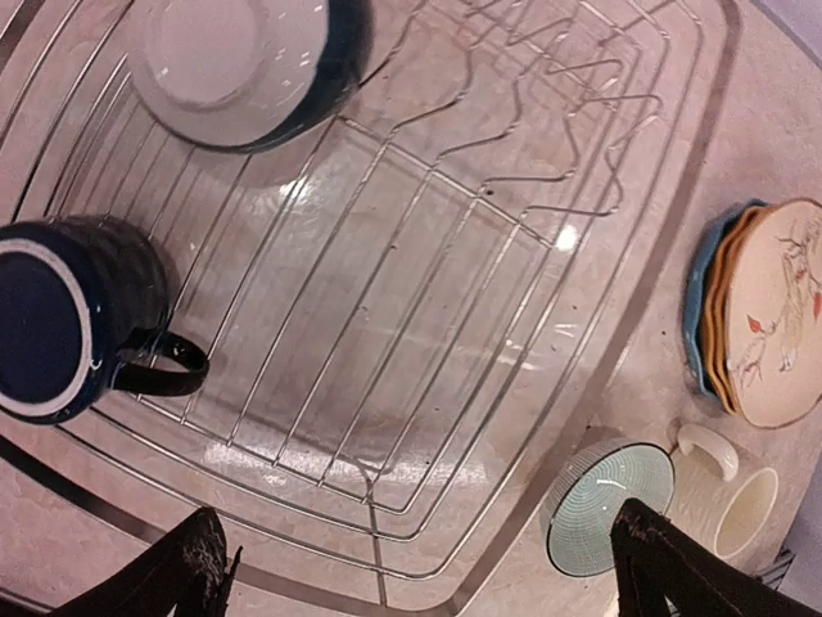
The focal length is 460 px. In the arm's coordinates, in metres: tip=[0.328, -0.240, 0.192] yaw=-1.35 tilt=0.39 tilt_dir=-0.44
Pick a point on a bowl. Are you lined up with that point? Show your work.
Bowl: pixel (238, 76)
Going straight down, the gripper lands at: (339, 350)
Error right in the picture ≈ -0.044 m
Error up in the picture ≈ 0.129 m
Picture right, in the arm's axes = (cos(yaw), sin(yaw)) = (cos(-1.35), sin(-1.35)) = (0.219, -0.976)
Picture up, in the arm's axes = (-sin(yaw), cos(yaw)) = (0.976, 0.219)
Move = error right · picture right + error up · picture up = -0.044 · (0.219, -0.976) + 0.129 · (0.976, 0.219) = (0.116, 0.071) m
Goal = tip + move = (0.328, -0.240) + (0.116, 0.071) = (0.444, -0.169) m
Distance to move = √(0.116² + 0.071²) = 0.136 m
Lined up (within 0.02 m)? 0.136 ≥ 0.02, so no
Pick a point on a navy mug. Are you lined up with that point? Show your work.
Navy mug: pixel (84, 279)
Going straight down, the gripper lands at: (339, 350)
Error right in the picture ≈ -0.104 m
Error up in the picture ≈ 0.058 m
Picture right, in the arm's axes = (cos(yaw), sin(yaw)) = (cos(-1.35), sin(-1.35)) = (0.219, -0.976)
Picture up, in the arm's axes = (-sin(yaw), cos(yaw)) = (0.976, 0.219)
Move = error right · picture right + error up · picture up = -0.104 · (0.219, -0.976) + 0.058 · (0.976, 0.219) = (0.034, 0.114) m
Goal = tip + move = (0.328, -0.240) + (0.034, 0.114) = (0.362, -0.126) m
Distance to move = √(0.034² + 0.114²) = 0.119 m
Lined up (within 0.02 m)? 0.119 ≥ 0.02, so no
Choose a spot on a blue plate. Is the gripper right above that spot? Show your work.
Blue plate: pixel (703, 257)
Going straight down, the gripper lands at: (339, 350)
Error right in the picture ≈ 0.280 m
Error up in the picture ≈ 0.053 m
Picture right, in the arm's axes = (cos(yaw), sin(yaw)) = (cos(-1.35), sin(-1.35)) = (0.219, -0.976)
Picture up, in the arm's axes = (-sin(yaw), cos(yaw)) = (0.976, 0.219)
Move = error right · picture right + error up · picture up = 0.280 · (0.219, -0.976) + 0.053 · (0.976, 0.219) = (0.113, -0.262) m
Goal = tip + move = (0.328, -0.240) + (0.113, -0.262) = (0.441, -0.502) m
Distance to move = √(0.113² + (-0.262)²) = 0.285 m
Lined up (within 0.02 m)? 0.285 ≥ 0.02, so no
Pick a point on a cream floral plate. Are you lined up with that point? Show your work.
Cream floral plate: pixel (775, 292)
Going straight down, the gripper lands at: (339, 350)
Error right in the picture ≈ 0.341 m
Error up in the picture ≈ 0.027 m
Picture right, in the arm's axes = (cos(yaw), sin(yaw)) = (cos(-1.35), sin(-1.35)) = (0.219, -0.976)
Picture up, in the arm's axes = (-sin(yaw), cos(yaw)) = (0.976, 0.219)
Move = error right · picture right + error up · picture up = 0.341 · (0.219, -0.976) + 0.027 · (0.976, 0.219) = (0.101, -0.327) m
Goal = tip + move = (0.328, -0.240) + (0.101, -0.327) = (0.429, -0.567) m
Distance to move = √(0.101² + (-0.327)²) = 0.342 m
Lined up (within 0.02 m)? 0.342 ≥ 0.02, so no
